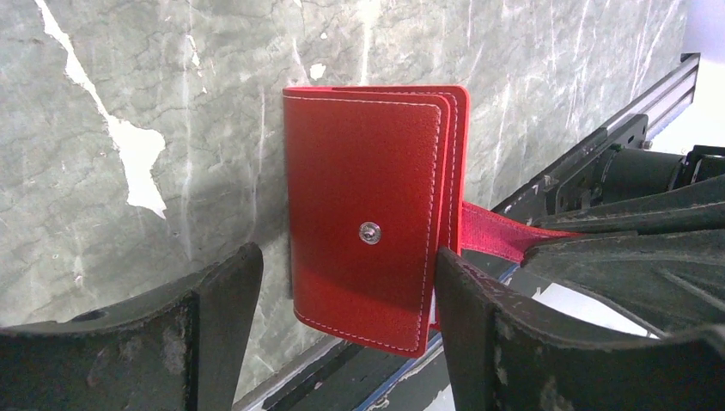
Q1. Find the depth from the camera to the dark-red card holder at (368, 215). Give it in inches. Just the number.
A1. 5.7

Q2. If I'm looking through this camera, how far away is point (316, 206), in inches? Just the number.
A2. 6.1

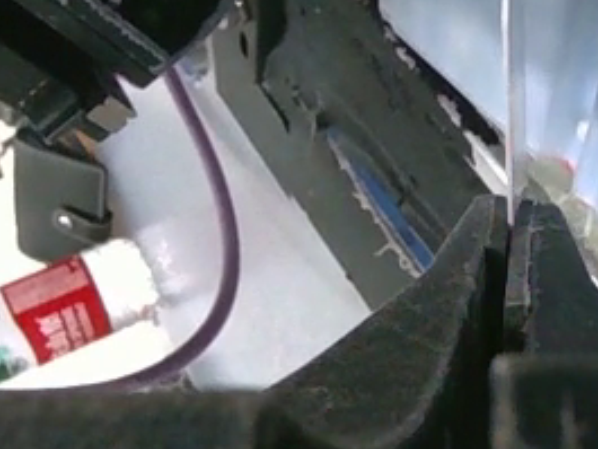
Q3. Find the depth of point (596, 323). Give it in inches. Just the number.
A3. 3.5

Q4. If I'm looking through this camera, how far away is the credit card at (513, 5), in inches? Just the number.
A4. 7.5

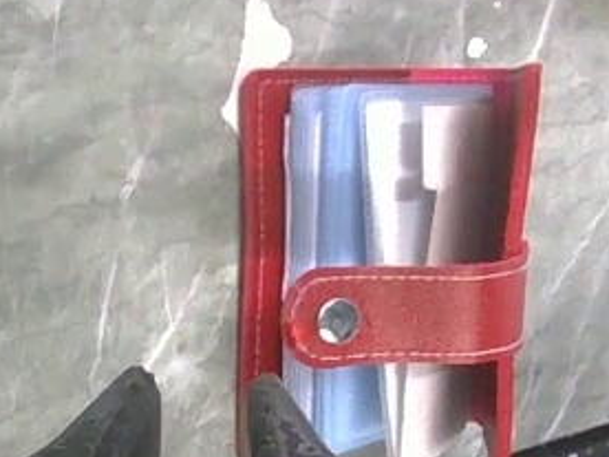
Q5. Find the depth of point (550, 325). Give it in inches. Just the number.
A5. 13.2

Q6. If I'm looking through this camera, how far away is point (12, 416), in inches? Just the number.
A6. 8.1

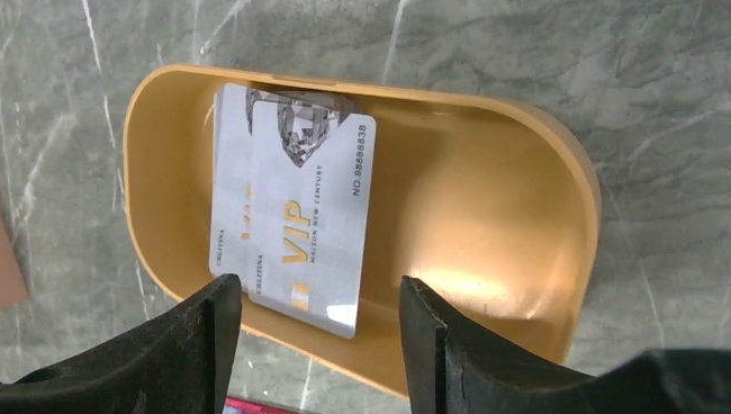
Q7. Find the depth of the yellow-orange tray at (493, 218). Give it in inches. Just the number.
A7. 7.0

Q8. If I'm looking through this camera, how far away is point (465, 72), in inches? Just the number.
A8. 7.0

